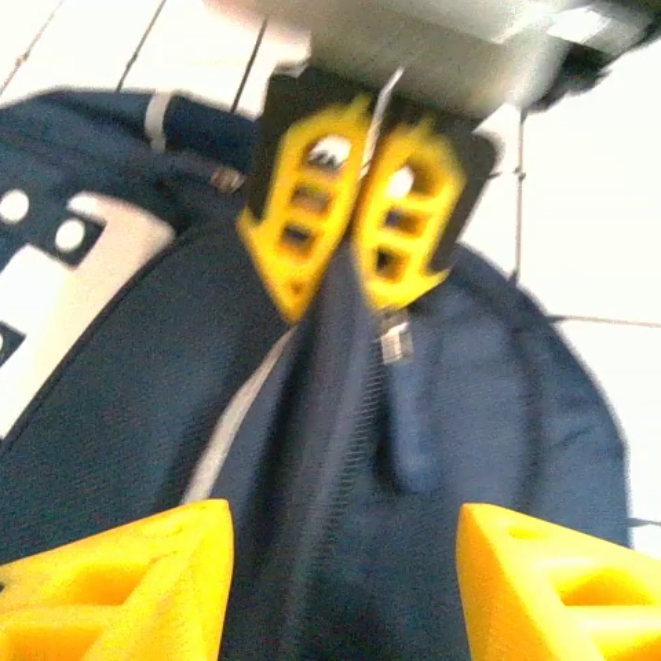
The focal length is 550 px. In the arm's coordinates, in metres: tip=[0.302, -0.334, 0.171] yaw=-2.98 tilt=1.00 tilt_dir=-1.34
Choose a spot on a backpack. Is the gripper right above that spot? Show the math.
Backpack: pixel (178, 393)
Spot straight below the gripper: (380, 603)
Gap right in the image ~ -0.073 m
Gap up in the image ~ 0.069 m
Image right, in the arm's axes = (cos(yaw), sin(yaw)) = (cos(-2.98), sin(-2.98)) = (-0.987, -0.161)
Image up, in the arm's axes = (-sin(yaw), cos(yaw)) = (0.161, -0.987)
Move = gap right * image right + gap up * image up = -0.073 * (-0.987, -0.161) + 0.069 * (0.161, -0.987) = (0.083, -0.056) m
Target = tip + move = (0.302, -0.334) + (0.083, -0.056) = (0.385, -0.390) m
Length of the move = sqrt(0.083**2 + (-0.056)**2) = 0.100 m
Lined up (within 0.02 m)? 0.100 >= 0.02, so no
